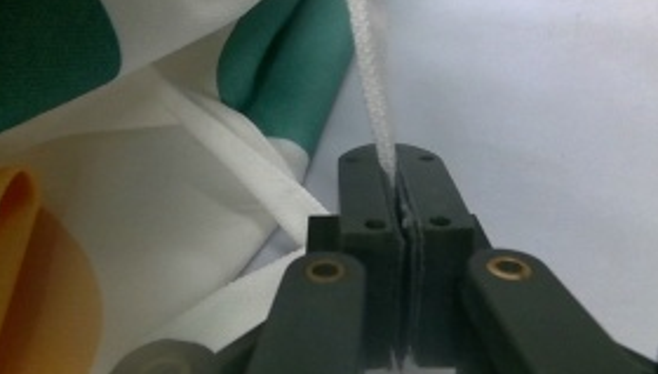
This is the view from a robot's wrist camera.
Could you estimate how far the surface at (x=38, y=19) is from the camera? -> 10.8 cm
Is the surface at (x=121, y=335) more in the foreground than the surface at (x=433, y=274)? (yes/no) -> no
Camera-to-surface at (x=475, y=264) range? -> 7.3 cm
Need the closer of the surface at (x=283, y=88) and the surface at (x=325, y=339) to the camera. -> the surface at (x=325, y=339)
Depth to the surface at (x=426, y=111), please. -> 15.9 cm
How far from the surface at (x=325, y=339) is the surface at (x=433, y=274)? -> 2.6 cm
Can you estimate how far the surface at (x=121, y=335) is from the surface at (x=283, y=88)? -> 8.0 cm
